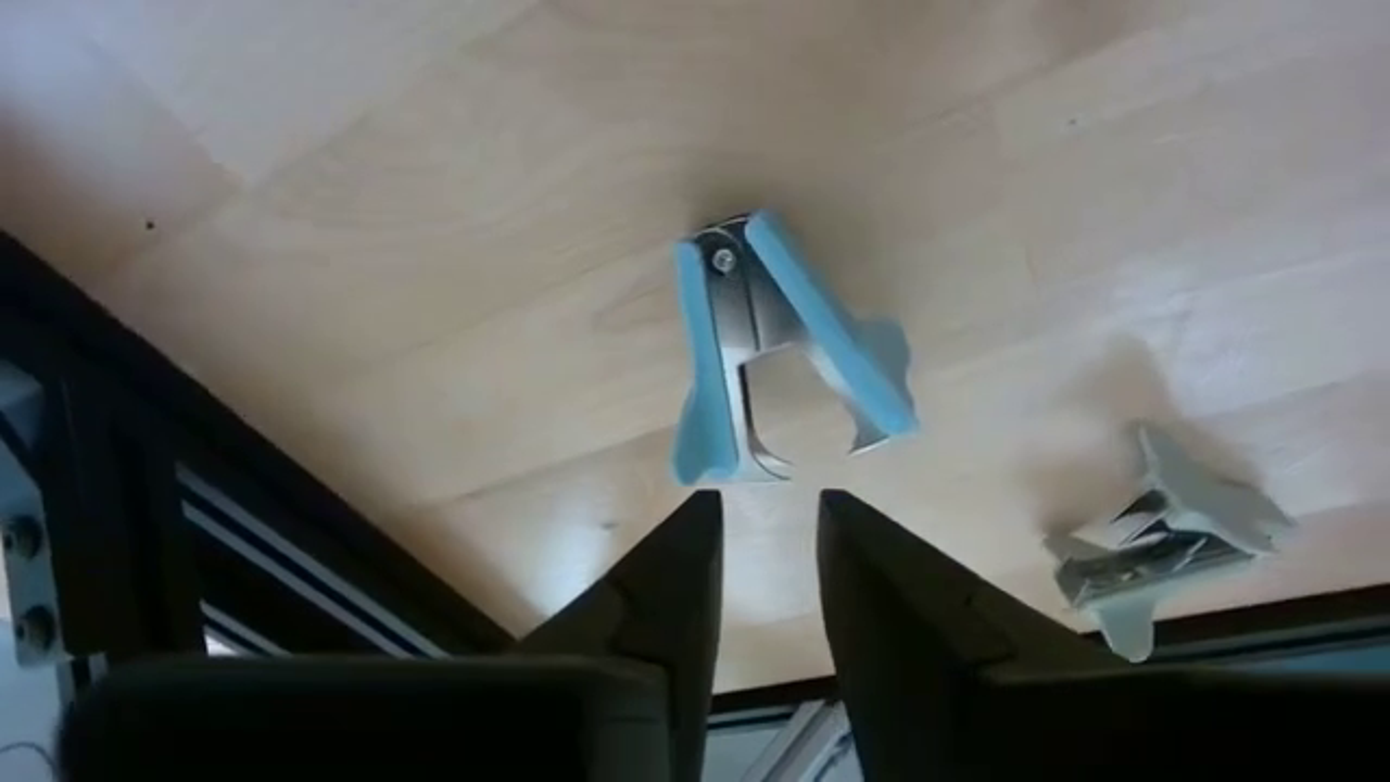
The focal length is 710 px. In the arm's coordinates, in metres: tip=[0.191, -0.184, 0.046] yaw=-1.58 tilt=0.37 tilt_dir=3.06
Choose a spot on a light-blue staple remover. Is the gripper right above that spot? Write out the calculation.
Light-blue staple remover: at (761, 307)
Spot straight below the gripper: (759, 383)
Error right in the picture ≈ 0.000 m
Error up in the picture ≈ 0.015 m
Picture right, in the arm's axes = (cos(yaw), sin(yaw)) = (cos(-1.58), sin(-1.58)) = (-0.009, -1.000)
Picture up, in the arm's axes = (-sin(yaw), cos(yaw)) = (1.000, -0.009)
Move = error right × picture right + error up × picture up = 0.000 × (-0.009, -1.000) + 0.015 × (1.000, -0.009) = (0.015, 0.000) m
Goal = tip + move = (0.191, -0.184) + (0.015, 0.000) = (0.206, -0.184) m
Length of the move = √(0.015² + 0.000²) = 0.015 m
Lined up (within 0.02 m)? 0.015 < 0.02, so yes
